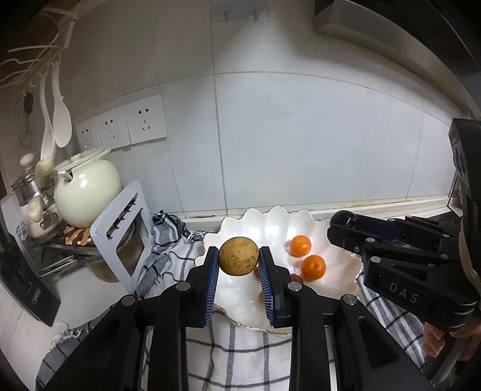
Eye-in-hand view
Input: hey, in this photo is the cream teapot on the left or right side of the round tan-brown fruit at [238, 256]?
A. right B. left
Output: B.
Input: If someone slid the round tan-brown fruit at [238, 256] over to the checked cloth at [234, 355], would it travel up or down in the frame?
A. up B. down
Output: B.
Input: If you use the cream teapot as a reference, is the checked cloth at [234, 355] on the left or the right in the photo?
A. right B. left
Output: A.
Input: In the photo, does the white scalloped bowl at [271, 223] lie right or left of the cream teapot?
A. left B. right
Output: B.
